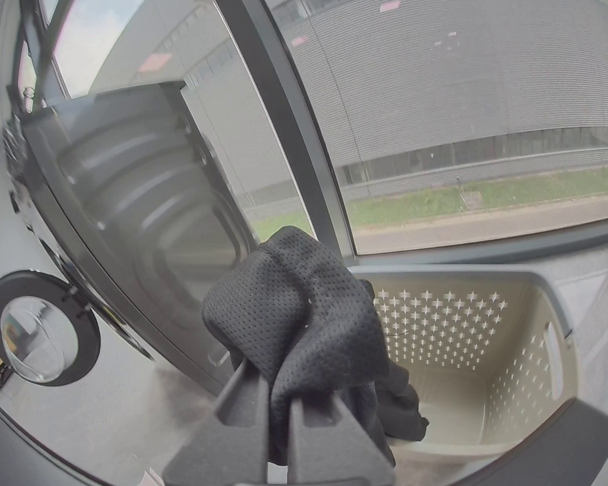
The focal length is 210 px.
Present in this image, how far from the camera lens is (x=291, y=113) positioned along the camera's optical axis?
1.619ft

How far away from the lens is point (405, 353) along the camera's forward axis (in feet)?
1.590

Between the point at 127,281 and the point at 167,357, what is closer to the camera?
the point at 127,281

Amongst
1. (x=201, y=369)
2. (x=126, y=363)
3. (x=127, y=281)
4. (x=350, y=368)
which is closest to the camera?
(x=350, y=368)

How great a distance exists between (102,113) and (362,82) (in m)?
0.618

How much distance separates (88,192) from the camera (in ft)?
0.726

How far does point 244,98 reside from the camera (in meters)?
0.593

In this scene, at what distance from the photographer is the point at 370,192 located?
2.353ft

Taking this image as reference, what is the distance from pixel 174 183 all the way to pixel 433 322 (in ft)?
1.947

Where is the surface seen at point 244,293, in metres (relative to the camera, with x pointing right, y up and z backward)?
(-0.023, -0.020, -0.082)

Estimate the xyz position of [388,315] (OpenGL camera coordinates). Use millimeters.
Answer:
(179, -151, -430)

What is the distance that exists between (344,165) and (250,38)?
18.31 inches

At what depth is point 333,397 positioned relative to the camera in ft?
0.217

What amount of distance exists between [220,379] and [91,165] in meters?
0.512

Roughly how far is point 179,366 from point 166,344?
0.058 metres

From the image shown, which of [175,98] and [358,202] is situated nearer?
[175,98]

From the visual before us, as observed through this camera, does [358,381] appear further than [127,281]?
No

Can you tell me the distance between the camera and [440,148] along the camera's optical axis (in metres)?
0.554

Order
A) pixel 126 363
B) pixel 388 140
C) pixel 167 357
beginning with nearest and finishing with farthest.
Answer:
pixel 167 357, pixel 388 140, pixel 126 363

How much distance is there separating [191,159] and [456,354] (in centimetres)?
75.5

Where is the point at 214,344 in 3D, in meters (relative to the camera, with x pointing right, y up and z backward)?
(-0.197, -0.234, -0.433)

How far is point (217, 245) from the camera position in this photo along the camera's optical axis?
478mm

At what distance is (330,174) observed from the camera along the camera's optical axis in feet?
2.216
